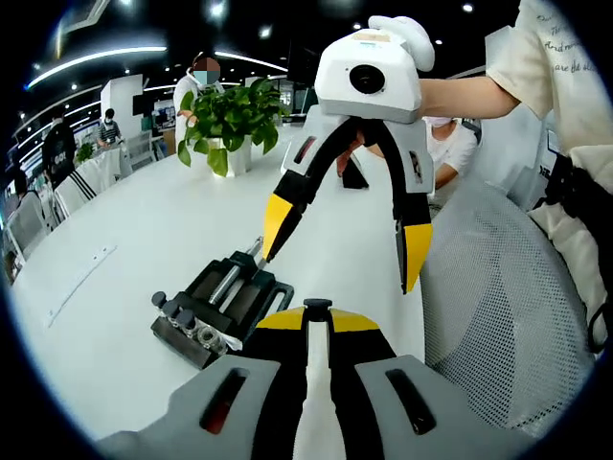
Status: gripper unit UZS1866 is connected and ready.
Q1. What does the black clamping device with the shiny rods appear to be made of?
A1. It appears to be made mostly of metal.

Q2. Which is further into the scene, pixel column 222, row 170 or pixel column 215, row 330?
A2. Pixel column 222, row 170

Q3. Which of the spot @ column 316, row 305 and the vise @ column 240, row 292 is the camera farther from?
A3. The vise

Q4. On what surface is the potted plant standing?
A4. A white tabletop

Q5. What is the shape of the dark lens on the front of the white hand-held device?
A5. Round

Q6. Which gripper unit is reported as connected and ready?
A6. UZS1866

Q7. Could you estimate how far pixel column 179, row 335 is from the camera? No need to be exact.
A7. About 6 inches

